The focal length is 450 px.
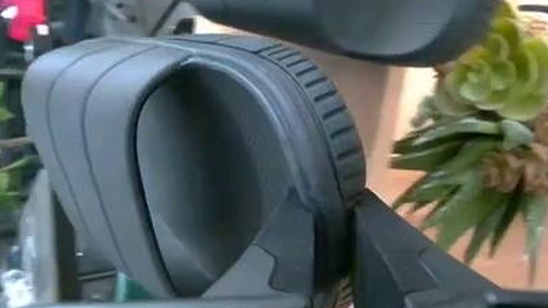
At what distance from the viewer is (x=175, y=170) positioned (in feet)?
0.461

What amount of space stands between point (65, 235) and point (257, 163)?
3.446 ft

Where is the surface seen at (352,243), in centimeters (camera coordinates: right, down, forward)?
(1.6, 1.8, 8.9)

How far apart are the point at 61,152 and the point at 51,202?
3.311ft

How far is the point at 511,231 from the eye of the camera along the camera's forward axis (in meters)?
0.298

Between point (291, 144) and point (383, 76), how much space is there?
11.1 centimetres

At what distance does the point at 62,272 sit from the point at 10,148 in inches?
21.64

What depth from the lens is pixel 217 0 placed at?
0.588 feet

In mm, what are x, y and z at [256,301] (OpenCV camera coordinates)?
(-1, 12, 36)

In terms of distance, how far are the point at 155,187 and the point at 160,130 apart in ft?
0.064

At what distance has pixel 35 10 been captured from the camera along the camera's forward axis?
93.65 inches

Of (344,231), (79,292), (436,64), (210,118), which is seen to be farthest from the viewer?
(79,292)

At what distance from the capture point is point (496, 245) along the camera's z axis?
227 millimetres

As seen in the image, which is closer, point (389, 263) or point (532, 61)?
point (389, 263)

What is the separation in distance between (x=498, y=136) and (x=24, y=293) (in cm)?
133.1

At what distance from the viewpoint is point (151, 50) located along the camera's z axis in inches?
4.82

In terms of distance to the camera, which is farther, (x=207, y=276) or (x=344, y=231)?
(x=207, y=276)

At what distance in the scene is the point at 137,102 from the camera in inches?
4.42

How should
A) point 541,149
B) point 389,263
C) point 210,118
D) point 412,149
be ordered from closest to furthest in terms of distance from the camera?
point 389,263
point 210,118
point 541,149
point 412,149

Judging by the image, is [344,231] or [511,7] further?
[511,7]

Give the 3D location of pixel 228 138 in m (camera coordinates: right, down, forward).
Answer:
(-0.012, -0.004, 0.124)

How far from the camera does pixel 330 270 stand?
9.3 centimetres

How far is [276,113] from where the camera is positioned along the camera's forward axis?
0.095m
